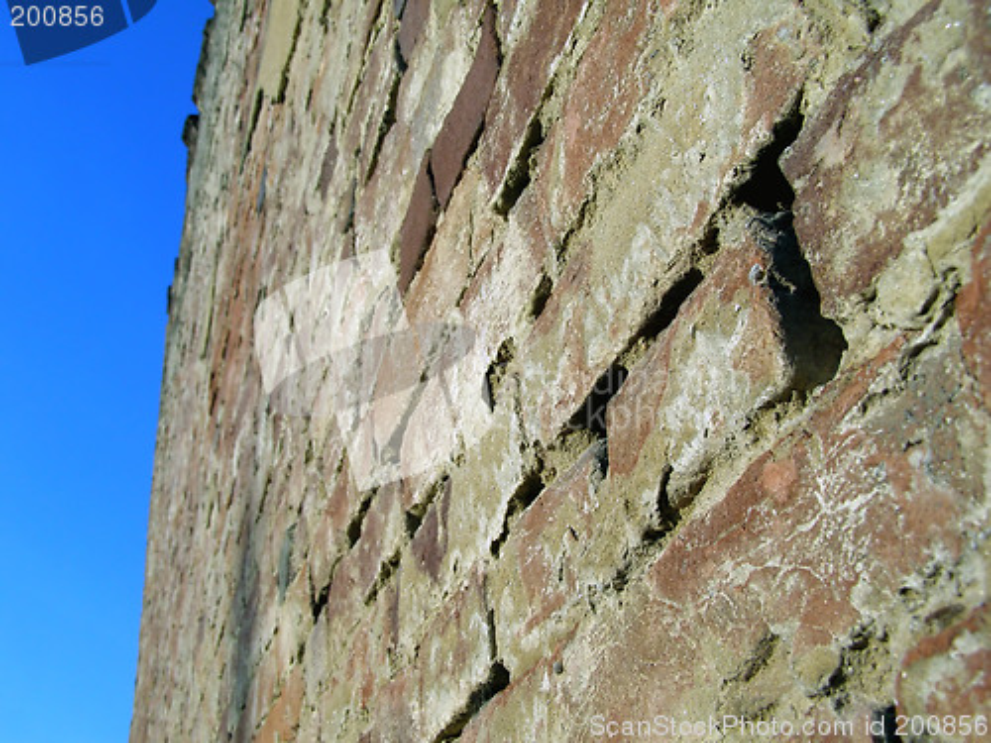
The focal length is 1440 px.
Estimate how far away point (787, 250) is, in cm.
73.5
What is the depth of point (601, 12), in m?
0.931
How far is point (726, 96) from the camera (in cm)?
78.8
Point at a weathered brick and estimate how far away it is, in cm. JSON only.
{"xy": [704, 375], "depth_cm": 77.1}
